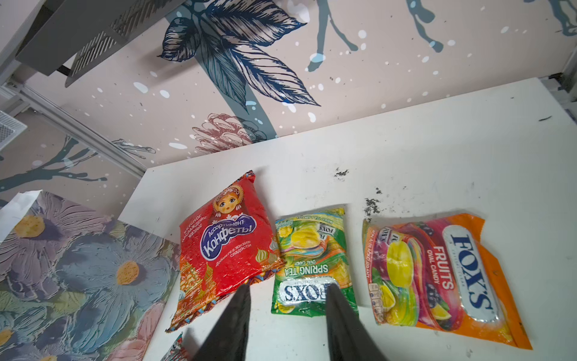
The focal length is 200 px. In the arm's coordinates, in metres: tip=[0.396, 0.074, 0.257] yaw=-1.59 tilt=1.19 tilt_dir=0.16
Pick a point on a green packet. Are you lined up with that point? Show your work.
Green packet: at (309, 235)
Where the gripper would land if lowered vertically: (364, 335)
Gap right in the picture ≈ -0.054 m
Gap up in the picture ≈ 0.126 m
Picture right, in the arm's axes = (cos(yaw), sin(yaw)) = (cos(-1.59), sin(-1.59)) = (-0.019, -1.000)
Picture up, in the arm's axes = (-sin(yaw), cos(yaw)) = (1.000, -0.019)
Move = gap right × picture right + gap up × picture up = -0.054 × (-0.019, -1.000) + 0.126 × (1.000, -0.019) = (0.127, 0.052) m
Goal = tip + move = (0.396, 0.074) + (0.127, 0.052) = (0.523, 0.126) m
Length of the move = √(0.127² + 0.052²) = 0.137 m
Lined up (within 0.02 m)? 0.137 ≥ 0.02, so no
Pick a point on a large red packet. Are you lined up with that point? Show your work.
Large red packet: at (229, 246)
Where the gripper would land if lowered vertically: (364, 335)
Gap right in the picture ≈ -0.195 m
Gap up in the picture ≈ 0.120 m
Picture right, in the arm's axes = (cos(yaw), sin(yaw)) = (cos(-1.59), sin(-1.59)) = (-0.019, -1.000)
Picture up, in the arm's axes = (-sin(yaw), cos(yaw)) = (1.000, -0.019)
Move = gap right × picture right + gap up × picture up = -0.195 × (-0.019, -1.000) + 0.120 × (1.000, -0.019) = (0.124, 0.193) m
Goal = tip + move = (0.396, 0.074) + (0.124, 0.193) = (0.520, 0.267) m
Length of the move = √(0.124² + 0.193²) = 0.229 m
Lined up (within 0.02 m)? 0.229 ≥ 0.02, so no
